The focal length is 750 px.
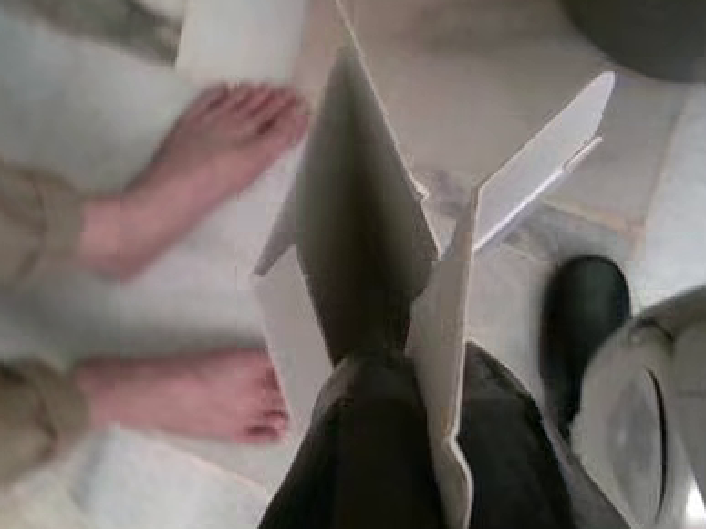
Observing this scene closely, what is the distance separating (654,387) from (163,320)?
1.615 ft

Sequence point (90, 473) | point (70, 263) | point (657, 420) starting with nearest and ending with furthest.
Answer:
point (657, 420) → point (70, 263) → point (90, 473)

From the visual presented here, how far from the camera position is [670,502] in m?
0.28

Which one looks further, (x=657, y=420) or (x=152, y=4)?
(x=152, y=4)

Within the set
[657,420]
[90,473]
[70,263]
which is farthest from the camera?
[90,473]

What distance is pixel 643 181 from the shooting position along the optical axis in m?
0.60

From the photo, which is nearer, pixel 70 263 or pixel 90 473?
pixel 70 263

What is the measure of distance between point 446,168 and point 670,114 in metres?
0.18

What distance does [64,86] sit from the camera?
714 millimetres

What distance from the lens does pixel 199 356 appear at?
64.1 cm

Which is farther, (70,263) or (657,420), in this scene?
(70,263)

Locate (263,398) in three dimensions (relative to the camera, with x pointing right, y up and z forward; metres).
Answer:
(-0.078, -0.117, 0.638)

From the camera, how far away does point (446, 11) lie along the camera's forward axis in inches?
24.97

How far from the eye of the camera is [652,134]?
597 millimetres

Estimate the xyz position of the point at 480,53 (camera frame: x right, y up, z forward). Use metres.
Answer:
(0.106, 0.174, 0.627)

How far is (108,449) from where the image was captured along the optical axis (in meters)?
0.70

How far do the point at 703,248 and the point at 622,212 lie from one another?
0.07 m

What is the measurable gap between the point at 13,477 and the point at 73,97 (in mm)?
362

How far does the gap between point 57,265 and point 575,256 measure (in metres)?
0.41

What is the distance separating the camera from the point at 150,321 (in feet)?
2.26

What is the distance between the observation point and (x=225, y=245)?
2.212 ft

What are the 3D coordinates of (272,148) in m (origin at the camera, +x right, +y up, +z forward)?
(-0.069, 0.099, 0.647)

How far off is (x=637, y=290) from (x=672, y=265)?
3.3cm
